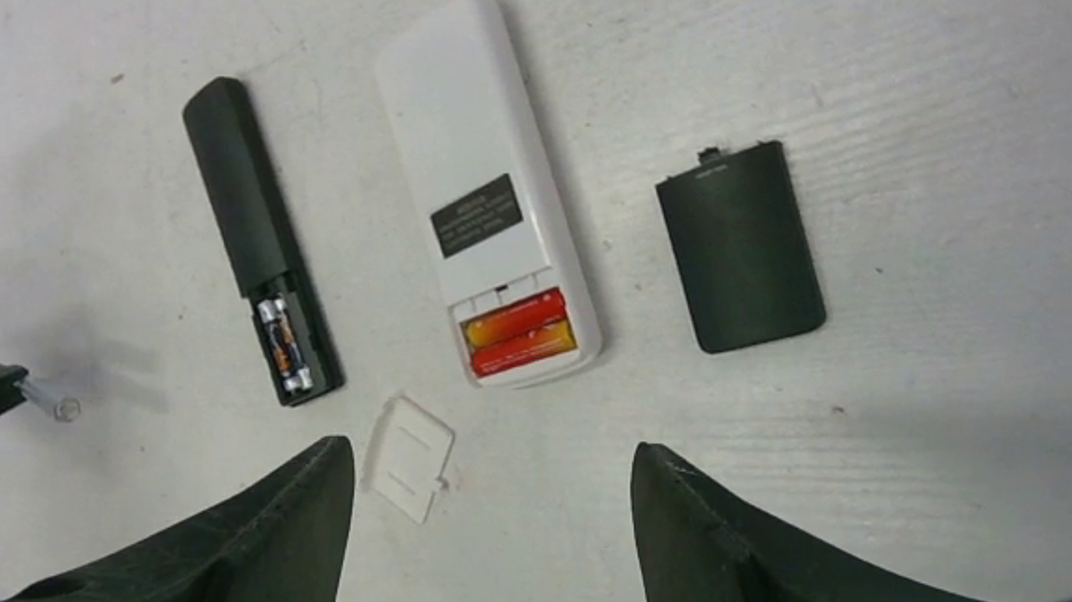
Looking at the large cover at (741, 248) and the batteries at (286, 338), the one further back is the batteries.
A ruler laid along the remote control at (243, 181) would read about 148 mm.
Looking through the camera, the remote control at (243, 181) is about 325 mm away.
The camera sees the small cover at (409, 457) at a depth of 310 mm.
